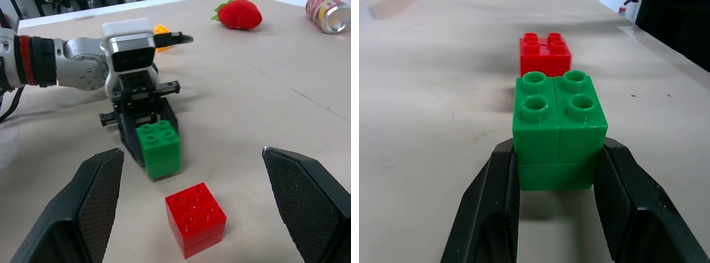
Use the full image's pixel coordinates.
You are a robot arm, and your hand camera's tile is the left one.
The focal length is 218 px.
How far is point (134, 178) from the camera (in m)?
0.206
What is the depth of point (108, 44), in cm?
20.3
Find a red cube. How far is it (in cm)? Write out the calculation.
Position in the image: (195, 218)
Opposite edges: (183, 189), (209, 247)
Apparent size = sqrt((209 - 183)**2 + (247 - 189)**2) = 64 px
Actual size ~ 4.4 cm
Distance = focal length * actual size / apparent size = 218 * 4.4 / 64 = 15.0 cm
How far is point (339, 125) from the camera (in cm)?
24.4
